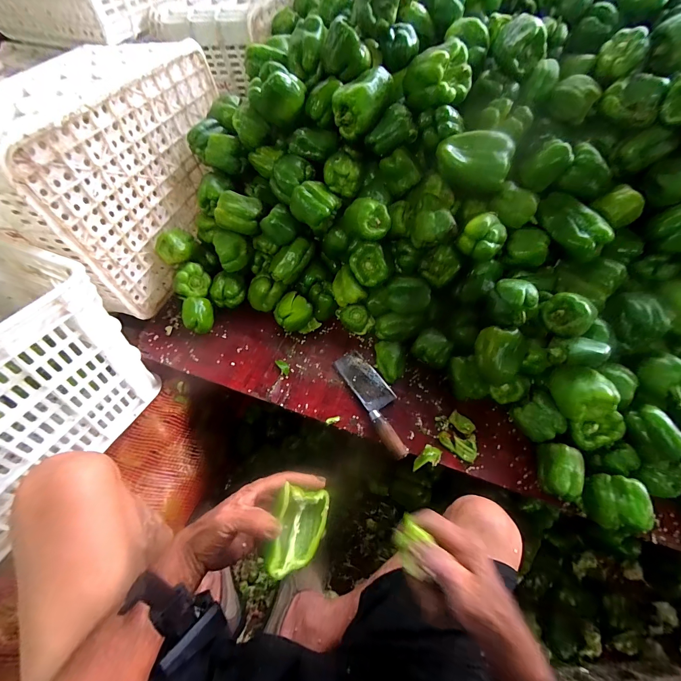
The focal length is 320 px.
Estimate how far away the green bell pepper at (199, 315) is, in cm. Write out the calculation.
Edge pixels: (198, 297), (198, 334)
Real size ≈ 7.3 cm
Size in pixels = 334 − 297 = 37 px
Distance from the camera = focal length × real size / size in pixels = 320 × 7.3 / 37 = 63.1 cm
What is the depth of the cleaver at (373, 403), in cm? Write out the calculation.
Edge pixels: (344, 354), (408, 454)
Real size ≈ 21.7 cm
Size in pixels = √((408 − 344)² + (454 − 354)²) = 119 px
Distance from the camera = focal length × real size / size in pixels = 320 × 21.7 / 119 = 58.4 cm
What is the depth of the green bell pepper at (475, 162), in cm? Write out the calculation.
Edge pixels: (435, 154), (514, 154)
Real size ≈ 13.5 cm
Size in pixels = 514 − 435 = 79 px
Distance from the camera = focal length × real size / size in pixels = 320 × 13.5 / 79 = 54.7 cm
